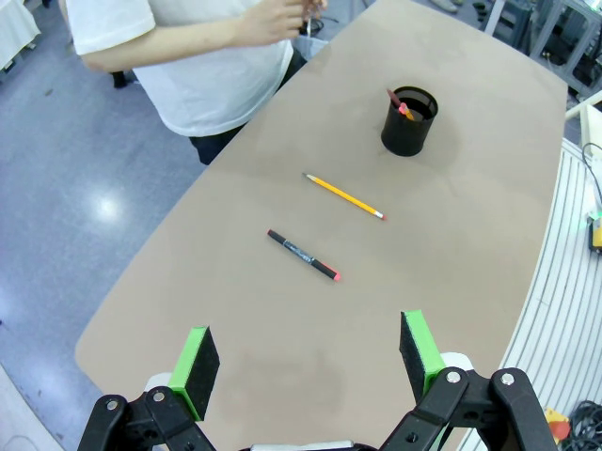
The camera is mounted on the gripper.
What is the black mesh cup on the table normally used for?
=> It is normally used for holding pens, pencils and other writing implements.
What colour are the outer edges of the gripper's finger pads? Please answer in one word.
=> Green
How far are the yellow pencil located at column 344, row 195 and the surface at column 328, row 300 from each other in inches? Number only.
=> 6.9
I need to know: is the surface at column 198, row 278 over 30 inches from the camera? Write 1 for yes and 0 for no.
=> 0
From where the camera sits, does the surface at column 28, row 171 lie nearer than the yellow pencil located at column 344, row 195? Write 1 for yes and 0 for no.
=> 0
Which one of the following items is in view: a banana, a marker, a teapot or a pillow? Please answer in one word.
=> Marker
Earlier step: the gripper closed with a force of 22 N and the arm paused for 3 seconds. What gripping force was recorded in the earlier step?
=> The recorded gripping force was 22 N.
